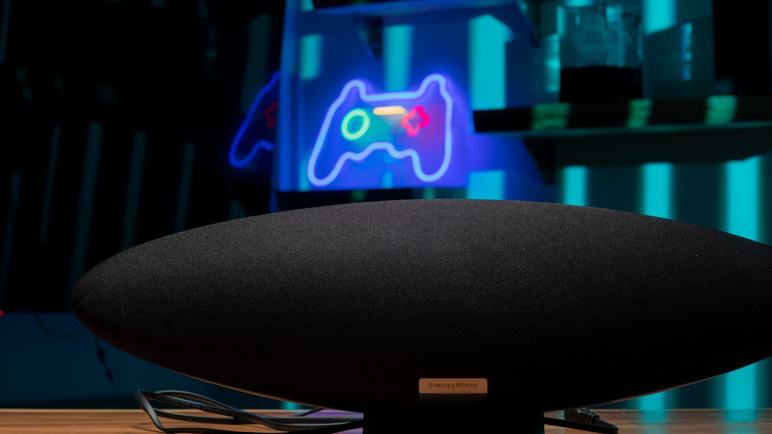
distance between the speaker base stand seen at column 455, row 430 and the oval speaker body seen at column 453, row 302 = 122 millimetres
